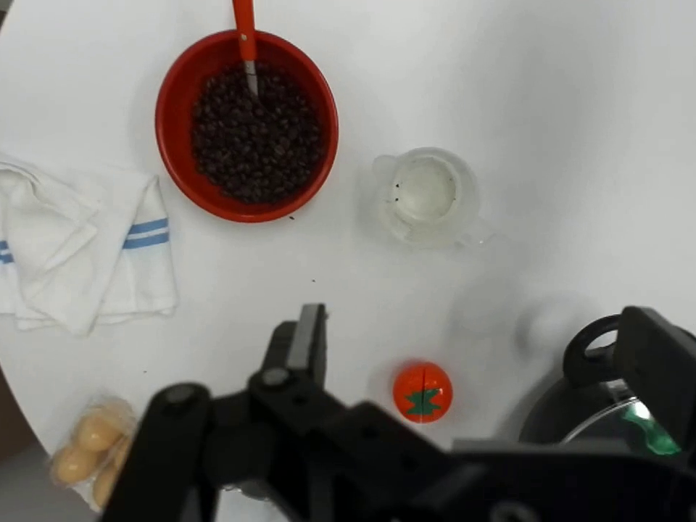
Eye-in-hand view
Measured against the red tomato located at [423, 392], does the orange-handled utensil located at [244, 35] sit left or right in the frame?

Left

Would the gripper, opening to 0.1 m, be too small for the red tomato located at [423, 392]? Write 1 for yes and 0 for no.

0

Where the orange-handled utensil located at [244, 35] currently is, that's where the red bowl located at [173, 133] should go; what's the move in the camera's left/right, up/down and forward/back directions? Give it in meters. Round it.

0.08 m to the right, then 0.07 m up, then 0.05 m back

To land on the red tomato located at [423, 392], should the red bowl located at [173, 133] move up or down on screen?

Down

